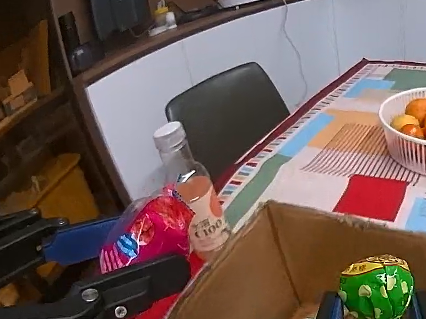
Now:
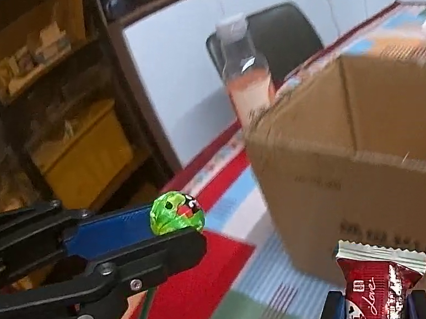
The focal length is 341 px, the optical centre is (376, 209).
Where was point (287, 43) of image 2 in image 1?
[247, 110]
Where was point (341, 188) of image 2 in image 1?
out of view
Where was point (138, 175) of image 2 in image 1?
hidden
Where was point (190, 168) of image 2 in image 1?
hidden
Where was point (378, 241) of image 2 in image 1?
out of view
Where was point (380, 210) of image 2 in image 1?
out of view
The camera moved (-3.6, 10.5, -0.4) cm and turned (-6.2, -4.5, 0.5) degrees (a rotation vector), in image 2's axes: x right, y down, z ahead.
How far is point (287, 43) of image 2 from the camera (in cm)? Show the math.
Same point in image 1: (247, 110)
Lens distortion: too large to triangulate
Depth ≈ 88.7 cm
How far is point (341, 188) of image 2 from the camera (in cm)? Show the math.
Same point in image 1: out of view, so can't triangulate
Depth ≈ 19.1 cm
